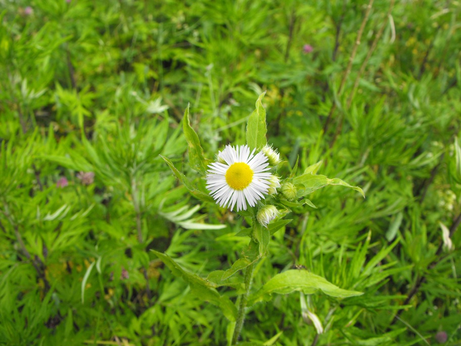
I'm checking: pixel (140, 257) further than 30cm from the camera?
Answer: No
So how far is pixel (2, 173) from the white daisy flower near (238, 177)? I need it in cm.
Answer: approx 12cm
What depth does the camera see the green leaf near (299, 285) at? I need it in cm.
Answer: I'd estimate 15cm.
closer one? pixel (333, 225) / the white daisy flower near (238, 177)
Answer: Should be the white daisy flower near (238, 177).
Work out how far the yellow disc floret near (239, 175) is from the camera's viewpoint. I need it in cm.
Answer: About 12cm.
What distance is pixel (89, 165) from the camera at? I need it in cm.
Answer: 20cm or so.
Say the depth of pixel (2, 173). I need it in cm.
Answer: Depth: 18cm.
